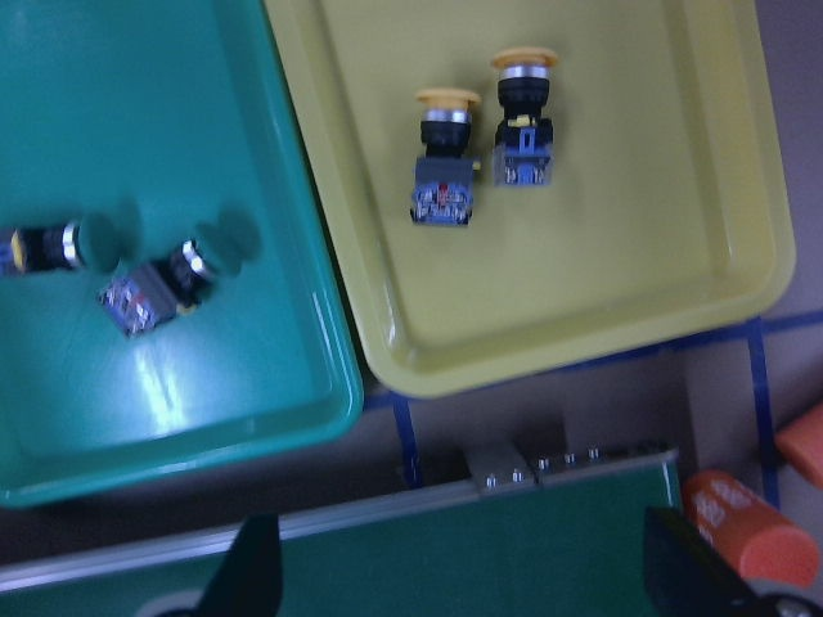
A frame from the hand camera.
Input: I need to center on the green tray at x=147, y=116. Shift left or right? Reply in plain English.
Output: To bring the tool in line with the green tray at x=147, y=116, nudge it left.
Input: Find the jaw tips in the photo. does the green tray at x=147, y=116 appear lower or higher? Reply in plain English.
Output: The green tray at x=147, y=116 is higher in the photo.
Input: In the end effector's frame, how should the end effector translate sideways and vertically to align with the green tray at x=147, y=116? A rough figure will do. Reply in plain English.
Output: To center the green tray at x=147, y=116 on the tool axis, the gripper moves 17 cm left and 15 cm up.
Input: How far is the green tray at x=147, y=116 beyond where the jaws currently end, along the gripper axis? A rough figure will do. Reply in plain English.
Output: The along-axis distance from the fingertips to the green tray at x=147, y=116 works out to 22 cm.
